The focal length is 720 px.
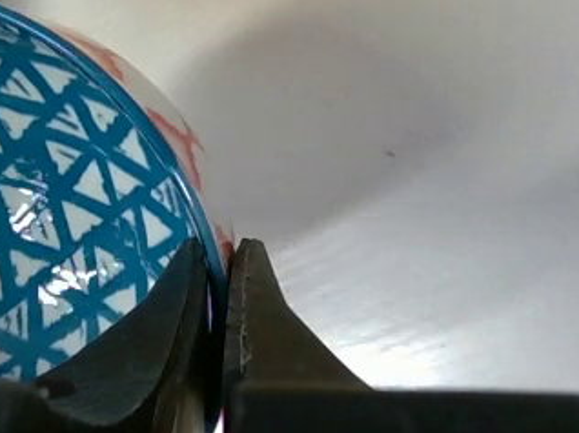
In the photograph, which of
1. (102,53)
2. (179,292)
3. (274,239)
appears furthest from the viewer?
(274,239)

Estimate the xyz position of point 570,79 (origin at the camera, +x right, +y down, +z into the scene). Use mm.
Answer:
(79, -39, 203)

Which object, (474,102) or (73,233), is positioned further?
(474,102)

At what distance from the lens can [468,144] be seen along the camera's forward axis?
0.21 m

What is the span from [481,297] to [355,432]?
0.20m

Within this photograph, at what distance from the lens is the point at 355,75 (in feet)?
0.71

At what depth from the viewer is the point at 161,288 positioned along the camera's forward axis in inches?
4.42

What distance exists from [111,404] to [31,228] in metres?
0.13

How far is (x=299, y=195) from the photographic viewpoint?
0.23 m

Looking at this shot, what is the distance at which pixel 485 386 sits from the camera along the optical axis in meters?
0.22

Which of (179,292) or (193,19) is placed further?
(193,19)

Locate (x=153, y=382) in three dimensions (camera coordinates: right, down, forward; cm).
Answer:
(-1.4, 1.8, 7.6)

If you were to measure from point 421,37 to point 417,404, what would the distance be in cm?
19.0

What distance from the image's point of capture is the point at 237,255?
13.0 cm

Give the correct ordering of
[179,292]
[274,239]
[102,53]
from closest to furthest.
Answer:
[179,292], [102,53], [274,239]

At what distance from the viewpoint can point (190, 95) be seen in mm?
232

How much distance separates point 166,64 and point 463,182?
0.334 feet

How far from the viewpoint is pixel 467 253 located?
0.22m

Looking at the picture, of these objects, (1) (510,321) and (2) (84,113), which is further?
(1) (510,321)

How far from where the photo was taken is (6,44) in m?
0.15

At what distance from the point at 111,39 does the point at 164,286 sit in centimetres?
14.6

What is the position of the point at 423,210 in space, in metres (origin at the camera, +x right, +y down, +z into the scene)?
(0.040, -0.002, 0.220)

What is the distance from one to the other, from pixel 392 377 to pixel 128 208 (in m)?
0.10
